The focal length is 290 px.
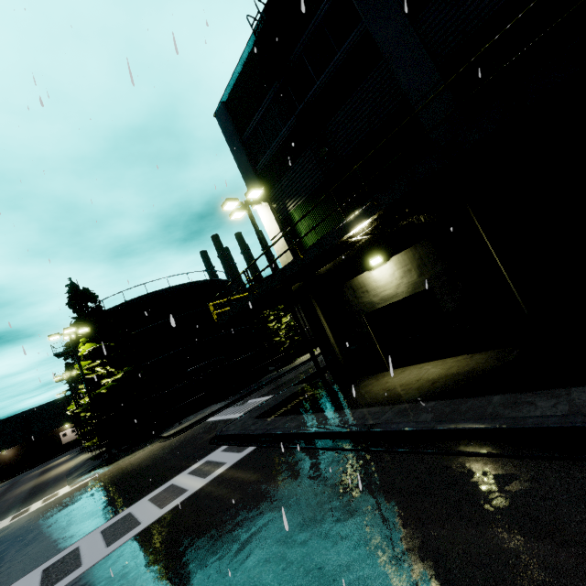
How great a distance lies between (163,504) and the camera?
8961 mm

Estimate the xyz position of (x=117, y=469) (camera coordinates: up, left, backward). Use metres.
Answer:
(-10.72, 10.66, -17.81)

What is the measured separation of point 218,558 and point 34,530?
1319 cm

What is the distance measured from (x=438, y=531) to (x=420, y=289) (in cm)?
727

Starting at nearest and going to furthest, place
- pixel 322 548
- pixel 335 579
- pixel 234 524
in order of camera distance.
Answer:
pixel 335 579, pixel 322 548, pixel 234 524

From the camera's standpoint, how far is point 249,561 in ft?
15.8

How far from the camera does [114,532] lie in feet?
27.7

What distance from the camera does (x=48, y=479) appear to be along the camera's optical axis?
28266mm

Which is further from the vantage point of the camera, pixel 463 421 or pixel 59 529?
pixel 59 529

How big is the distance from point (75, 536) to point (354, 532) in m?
10.5

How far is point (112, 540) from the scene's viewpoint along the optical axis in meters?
7.98

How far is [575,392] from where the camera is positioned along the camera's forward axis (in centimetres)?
495

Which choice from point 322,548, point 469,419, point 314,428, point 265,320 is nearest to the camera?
point 322,548

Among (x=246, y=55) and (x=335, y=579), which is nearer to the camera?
(x=335, y=579)

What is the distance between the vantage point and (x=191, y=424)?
68.9ft

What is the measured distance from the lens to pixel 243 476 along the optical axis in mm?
8344

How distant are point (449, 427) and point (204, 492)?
7005 millimetres

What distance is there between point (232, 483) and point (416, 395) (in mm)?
5649

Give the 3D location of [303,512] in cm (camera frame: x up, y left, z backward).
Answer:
(-410, -20, -547)

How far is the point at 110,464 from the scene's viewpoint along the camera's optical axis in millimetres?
19938

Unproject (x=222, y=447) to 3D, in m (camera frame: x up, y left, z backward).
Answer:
(-6.50, 2.99, -12.35)

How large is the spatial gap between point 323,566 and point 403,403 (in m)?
4.51

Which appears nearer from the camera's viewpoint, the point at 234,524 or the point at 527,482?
the point at 527,482
